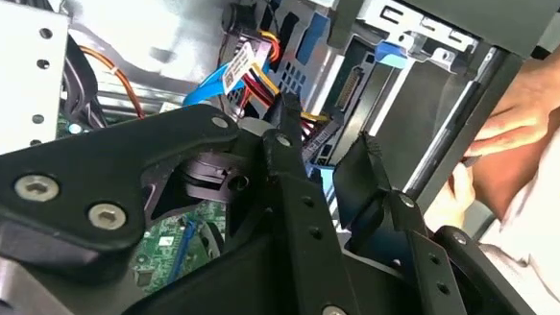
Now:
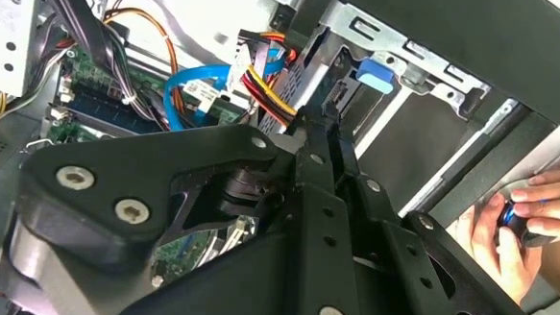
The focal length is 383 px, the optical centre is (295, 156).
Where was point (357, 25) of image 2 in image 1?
[386, 13]
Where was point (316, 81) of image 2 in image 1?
[334, 72]
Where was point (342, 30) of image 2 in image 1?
[374, 20]
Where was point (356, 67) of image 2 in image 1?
[372, 51]
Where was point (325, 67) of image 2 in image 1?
[340, 58]
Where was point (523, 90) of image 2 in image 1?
[504, 38]
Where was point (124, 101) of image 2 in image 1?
hidden
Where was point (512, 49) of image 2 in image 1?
[497, 6]
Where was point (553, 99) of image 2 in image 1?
[523, 39]
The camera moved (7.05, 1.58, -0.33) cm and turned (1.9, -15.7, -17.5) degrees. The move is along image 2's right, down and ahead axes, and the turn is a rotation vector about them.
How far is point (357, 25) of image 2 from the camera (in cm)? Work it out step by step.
In image 1: (386, 13)
Lens distortion: small
Corrected for the turn = (386, 13) rotated by (-1.9, 15.7, 17.5) degrees = (548, 65)
Parallax in x = 548 − 357 = 191 px
Pixels from centre = 548 − 295 = 253 px
Depth = (focal length × move right − pixels from centre × move ahead) / parallax = (383 × 7.05 − 253 × (-0.33)) / 191 = (2700.15 − (-83.49)) / 191 = 2783.64 / 191 = 14.6 cm
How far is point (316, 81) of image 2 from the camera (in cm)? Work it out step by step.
In image 1: (334, 72)
Lens distortion: small
Corrected for the turn = (334, 72) rotated by (-1.9, 15.7, 17.5) degrees = (468, 113)
Parallax in x = 468 − 316 = 152 px
Pixels from centre = 468 − 295 = 173 px
Depth = (focal length × move right − pixels from centre × move ahead) / parallax = (383 × 7.05 − 173 × (-0.33)) / 152 = (2700.15 − (-57.09)) / 152 = 2757.24 / 152 = 18.1 cm
